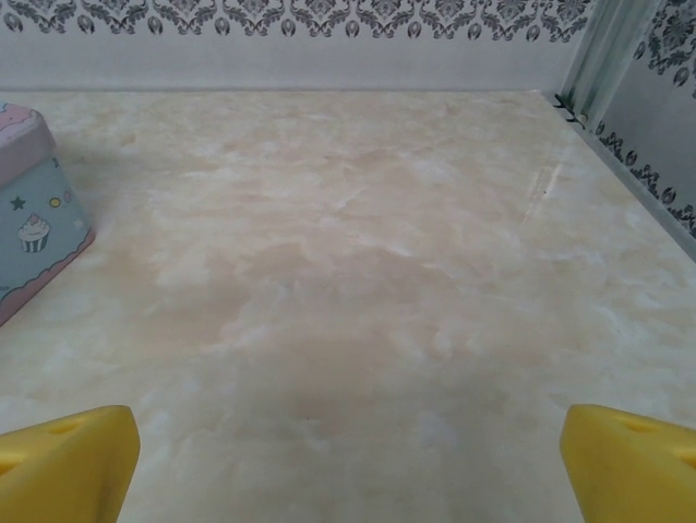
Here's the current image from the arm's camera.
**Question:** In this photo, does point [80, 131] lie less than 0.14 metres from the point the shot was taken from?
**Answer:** no

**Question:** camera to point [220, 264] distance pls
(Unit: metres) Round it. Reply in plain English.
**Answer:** Relative to the camera, point [220, 264] sits at a depth of 0.24 metres.

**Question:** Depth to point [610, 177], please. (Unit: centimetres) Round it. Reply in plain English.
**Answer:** Seen from the camera, point [610, 177] lies at a depth of 32 centimetres.

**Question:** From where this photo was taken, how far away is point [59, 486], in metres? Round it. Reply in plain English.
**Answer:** Seen from the camera, point [59, 486] lies at a depth of 0.07 metres.

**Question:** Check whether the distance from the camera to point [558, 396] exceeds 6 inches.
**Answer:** yes

